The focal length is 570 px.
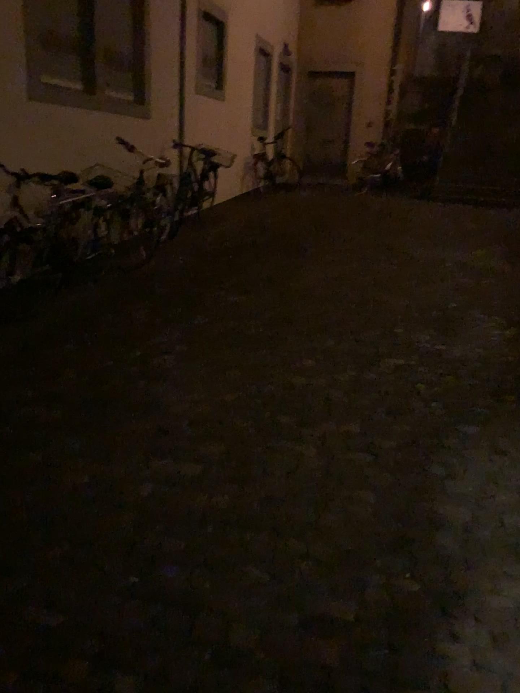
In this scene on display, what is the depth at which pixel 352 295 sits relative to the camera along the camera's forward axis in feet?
15.8

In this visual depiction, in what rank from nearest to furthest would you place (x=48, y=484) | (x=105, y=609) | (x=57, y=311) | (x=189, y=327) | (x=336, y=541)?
1. (x=105, y=609)
2. (x=336, y=541)
3. (x=48, y=484)
4. (x=189, y=327)
5. (x=57, y=311)

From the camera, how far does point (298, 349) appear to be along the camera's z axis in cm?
368

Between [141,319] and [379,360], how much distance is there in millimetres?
1766

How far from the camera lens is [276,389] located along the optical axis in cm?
313

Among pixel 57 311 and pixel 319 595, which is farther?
pixel 57 311

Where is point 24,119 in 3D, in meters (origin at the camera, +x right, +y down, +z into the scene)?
(-1.79, -1.67, 4.38)

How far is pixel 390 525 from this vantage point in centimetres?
209

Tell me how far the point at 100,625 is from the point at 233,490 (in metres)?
0.75

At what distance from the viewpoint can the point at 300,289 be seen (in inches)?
195

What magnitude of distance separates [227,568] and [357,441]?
0.98 meters

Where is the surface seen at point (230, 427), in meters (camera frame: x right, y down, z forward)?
(-0.14, 0.42, 2.75)

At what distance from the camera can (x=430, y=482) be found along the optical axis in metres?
2.34

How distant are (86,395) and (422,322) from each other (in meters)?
2.41

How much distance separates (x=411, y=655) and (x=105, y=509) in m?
1.19

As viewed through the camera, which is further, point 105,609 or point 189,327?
point 189,327

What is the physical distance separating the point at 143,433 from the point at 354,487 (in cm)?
102

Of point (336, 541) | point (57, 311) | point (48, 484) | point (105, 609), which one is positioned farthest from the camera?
point (57, 311)

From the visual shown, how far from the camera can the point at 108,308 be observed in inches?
174

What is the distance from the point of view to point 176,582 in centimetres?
184

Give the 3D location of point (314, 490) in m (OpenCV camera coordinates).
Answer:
(0.22, 0.60, 2.29)

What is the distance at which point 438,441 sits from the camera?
2.64 meters

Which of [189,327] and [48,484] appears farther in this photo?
[189,327]
